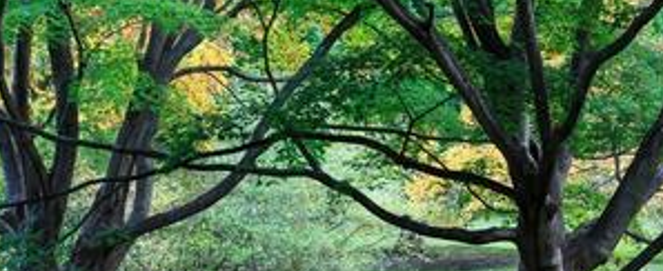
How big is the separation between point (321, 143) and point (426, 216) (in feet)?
45.7

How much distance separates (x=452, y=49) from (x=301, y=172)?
1102 millimetres

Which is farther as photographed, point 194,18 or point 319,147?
point 194,18

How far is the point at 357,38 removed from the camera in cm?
1050

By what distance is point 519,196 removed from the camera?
6973 mm

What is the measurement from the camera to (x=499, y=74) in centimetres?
685

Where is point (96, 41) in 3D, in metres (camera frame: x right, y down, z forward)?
(-2.08, -0.84, 11.13)

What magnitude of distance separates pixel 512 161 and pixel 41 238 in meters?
3.09

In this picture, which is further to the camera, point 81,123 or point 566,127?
point 81,123

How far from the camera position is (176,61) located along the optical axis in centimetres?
1084

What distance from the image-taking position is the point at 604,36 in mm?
7860

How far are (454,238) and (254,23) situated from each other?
5.67 m

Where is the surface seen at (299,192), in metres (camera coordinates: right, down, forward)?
(-0.53, 0.95, 20.43)

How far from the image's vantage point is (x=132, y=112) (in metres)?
10.7

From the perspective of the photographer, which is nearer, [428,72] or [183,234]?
[428,72]

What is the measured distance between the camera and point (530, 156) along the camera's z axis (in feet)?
23.5

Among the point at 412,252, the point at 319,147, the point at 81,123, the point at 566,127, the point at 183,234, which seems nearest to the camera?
the point at 566,127

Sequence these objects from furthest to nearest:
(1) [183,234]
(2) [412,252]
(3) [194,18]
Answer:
(2) [412,252], (1) [183,234], (3) [194,18]

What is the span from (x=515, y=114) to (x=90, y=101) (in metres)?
4.48

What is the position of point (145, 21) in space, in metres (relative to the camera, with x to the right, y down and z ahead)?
(-1.45, -0.90, 9.79)

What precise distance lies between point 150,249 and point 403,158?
14208 mm

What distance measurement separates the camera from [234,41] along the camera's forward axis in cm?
1081

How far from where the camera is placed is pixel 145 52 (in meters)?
11.0
